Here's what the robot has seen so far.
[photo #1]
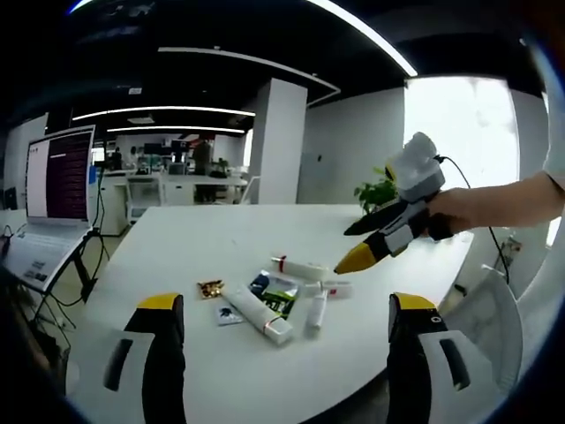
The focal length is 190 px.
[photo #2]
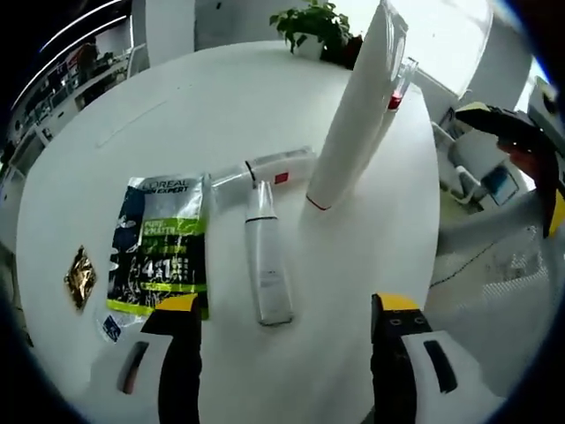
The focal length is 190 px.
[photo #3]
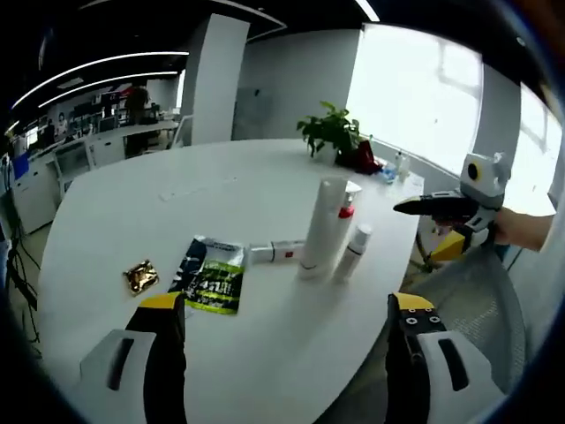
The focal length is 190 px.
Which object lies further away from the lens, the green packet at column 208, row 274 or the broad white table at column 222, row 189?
When the green packet at column 208, row 274 and the broad white table at column 222, row 189 are compared by camera distance, the farther is the broad white table.
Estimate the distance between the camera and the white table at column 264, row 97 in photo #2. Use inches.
Looking through the camera, the white table at column 264, row 97 in photo #2 is about 12.7 inches away.
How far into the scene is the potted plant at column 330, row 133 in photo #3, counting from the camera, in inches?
The estimated depth of the potted plant at column 330, row 133 in photo #3 from the camera is 36.0 inches.
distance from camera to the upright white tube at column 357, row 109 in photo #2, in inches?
The scene depth at the upright white tube at column 357, row 109 in photo #2 is 3.2 inches.
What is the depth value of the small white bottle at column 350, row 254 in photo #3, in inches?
The camera sees the small white bottle at column 350, row 254 in photo #3 at a depth of 10.9 inches.
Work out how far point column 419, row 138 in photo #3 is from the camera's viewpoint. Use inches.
The range from the camera to point column 419, row 138 in photo #3 is 68.2 inches.
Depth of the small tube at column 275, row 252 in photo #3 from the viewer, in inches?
By my estimate, the small tube at column 275, row 252 in photo #3 is 13.1 inches from the camera.
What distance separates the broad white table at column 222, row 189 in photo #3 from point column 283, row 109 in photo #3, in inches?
Between the broad white table at column 222, row 189 in photo #3 and point column 283, row 109 in photo #3, the distance is 108.3 inches.
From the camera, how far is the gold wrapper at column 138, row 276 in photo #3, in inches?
Relative to the camera, the gold wrapper at column 138, row 276 in photo #3 sits at a depth of 9.3 inches.
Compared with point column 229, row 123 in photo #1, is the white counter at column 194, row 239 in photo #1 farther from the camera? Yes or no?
No
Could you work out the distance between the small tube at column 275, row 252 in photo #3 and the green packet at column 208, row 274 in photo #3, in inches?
The actual distance between the small tube at column 275, row 252 in photo #3 and the green packet at column 208, row 274 in photo #3 is close to 5.0 inches.
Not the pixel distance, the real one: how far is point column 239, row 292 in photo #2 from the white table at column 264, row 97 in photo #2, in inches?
Going straight from point column 239, row 292 in photo #2 to the white table at column 264, row 97 in photo #2 covers 13.6 inches.
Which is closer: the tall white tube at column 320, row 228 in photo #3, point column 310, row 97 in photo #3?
Between the tall white tube at column 320, row 228 in photo #3 and point column 310, row 97 in photo #3, the lens is nearest to the tall white tube at column 320, row 228 in photo #3.
